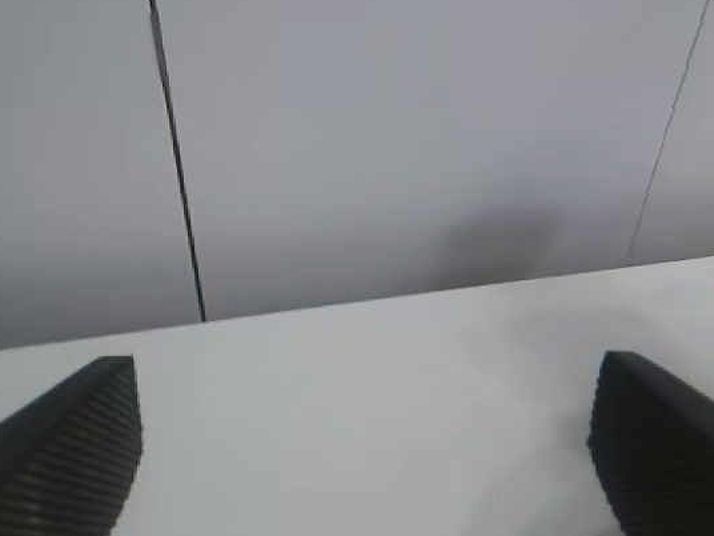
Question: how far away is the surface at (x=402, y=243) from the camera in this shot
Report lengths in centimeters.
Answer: 60 cm from the camera.

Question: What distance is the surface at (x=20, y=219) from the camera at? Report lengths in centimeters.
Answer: The camera is 50 cm from the surface at (x=20, y=219).

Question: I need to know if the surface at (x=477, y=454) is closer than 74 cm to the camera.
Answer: Yes.

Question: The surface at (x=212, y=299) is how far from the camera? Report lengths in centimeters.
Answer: I'd estimate 59 cm.

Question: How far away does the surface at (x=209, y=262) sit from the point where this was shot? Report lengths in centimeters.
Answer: 57 cm.

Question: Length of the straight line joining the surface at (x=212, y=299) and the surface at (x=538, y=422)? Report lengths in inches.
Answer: Around 12 in.

